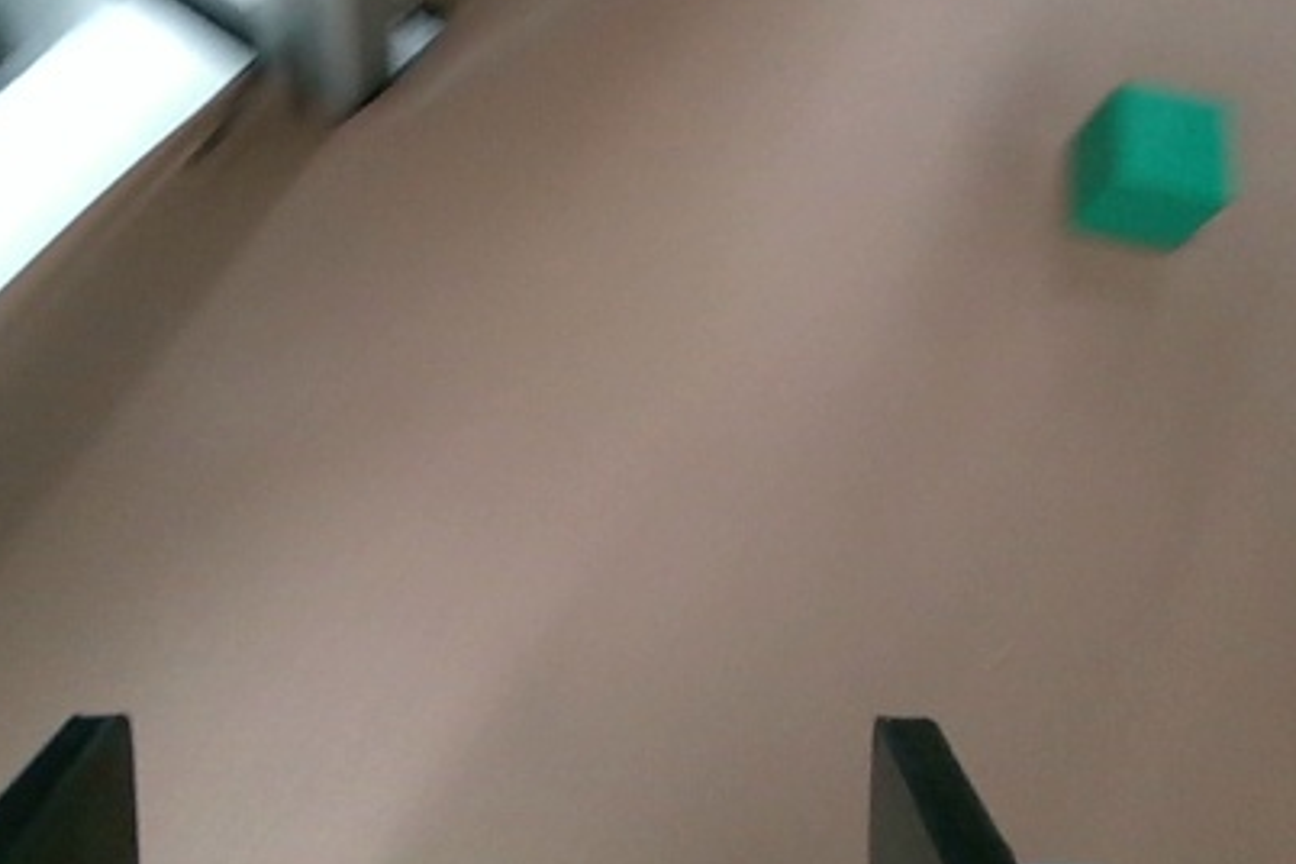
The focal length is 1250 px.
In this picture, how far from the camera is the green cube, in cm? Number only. 52.2
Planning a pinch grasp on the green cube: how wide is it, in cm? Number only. 7.0
